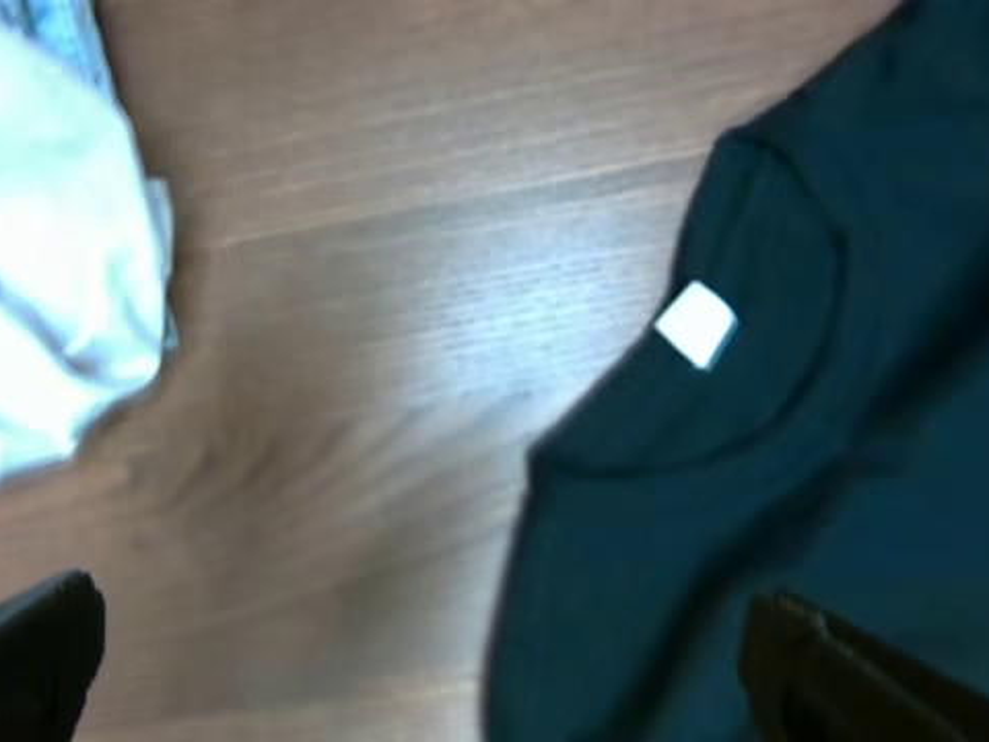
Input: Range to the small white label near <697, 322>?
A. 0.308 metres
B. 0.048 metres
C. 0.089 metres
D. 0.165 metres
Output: A.
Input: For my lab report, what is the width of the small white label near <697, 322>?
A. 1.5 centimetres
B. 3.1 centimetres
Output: B.
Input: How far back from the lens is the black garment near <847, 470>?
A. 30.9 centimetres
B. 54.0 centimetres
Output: A.
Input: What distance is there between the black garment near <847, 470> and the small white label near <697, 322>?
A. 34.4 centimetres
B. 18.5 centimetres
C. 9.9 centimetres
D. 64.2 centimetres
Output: C.
